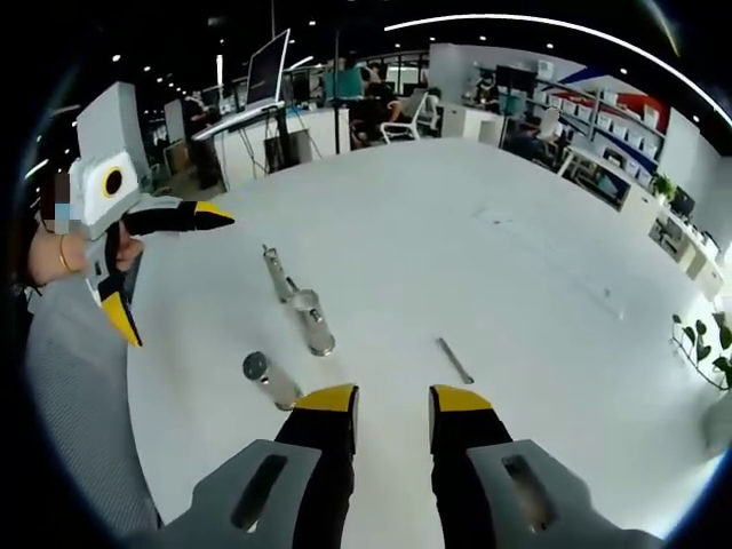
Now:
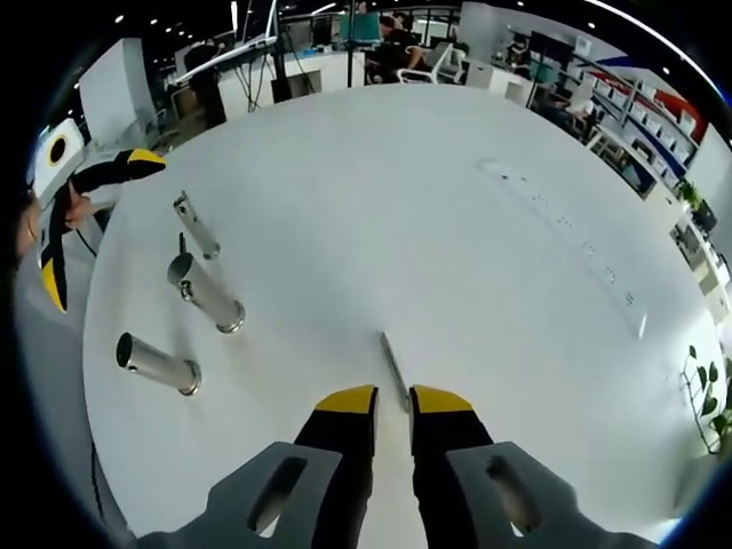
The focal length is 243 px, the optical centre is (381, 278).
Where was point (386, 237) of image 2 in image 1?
[424, 278]
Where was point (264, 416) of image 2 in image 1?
[368, 411]
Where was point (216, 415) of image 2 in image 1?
hidden
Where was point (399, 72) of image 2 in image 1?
[382, 127]
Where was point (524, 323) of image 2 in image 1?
[527, 320]
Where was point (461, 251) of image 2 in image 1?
[476, 280]
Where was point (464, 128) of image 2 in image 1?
[456, 182]
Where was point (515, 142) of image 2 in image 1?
[497, 187]
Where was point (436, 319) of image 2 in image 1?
[471, 326]
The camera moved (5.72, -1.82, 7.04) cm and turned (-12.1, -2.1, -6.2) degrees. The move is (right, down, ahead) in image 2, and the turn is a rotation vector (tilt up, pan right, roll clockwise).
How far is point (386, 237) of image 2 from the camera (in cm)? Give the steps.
Match in image 1: (424, 278)
Lens distortion: small
Corrected for the turn = (424, 278) rotated by (12.1, 2.1, 6.2) degrees = (437, 231)
Parallax in x = 437 − 386 = 51 px
Pixels from centre = 437 − 381 = 56 px
Depth = (focal length × move right − pixels from centre × move ahead) ÷ parallax = (243 × 5.72 − 56 × 7.04) ÷ 51 = (1389.96 − 394.24) ÷ 51 = 995.72 ÷ 51 = 19.5 cm
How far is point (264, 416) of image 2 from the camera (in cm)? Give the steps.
Match in image 1: (368, 411)
Lens distortion: too large to triangulate
Depth by eye ≈ 11.6 cm
